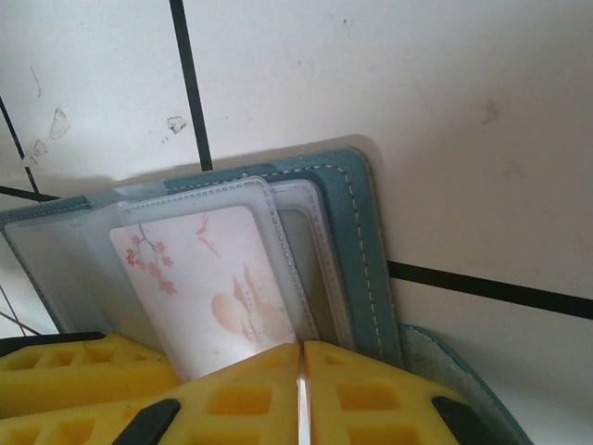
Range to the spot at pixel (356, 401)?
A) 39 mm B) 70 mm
B
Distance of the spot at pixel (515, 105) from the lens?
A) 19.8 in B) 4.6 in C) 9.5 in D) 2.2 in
D
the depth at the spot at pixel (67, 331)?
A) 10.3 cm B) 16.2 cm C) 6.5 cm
B
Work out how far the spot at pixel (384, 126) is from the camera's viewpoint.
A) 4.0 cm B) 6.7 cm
B
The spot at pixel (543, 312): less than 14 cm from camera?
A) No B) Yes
B
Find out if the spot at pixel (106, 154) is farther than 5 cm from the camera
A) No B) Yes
B
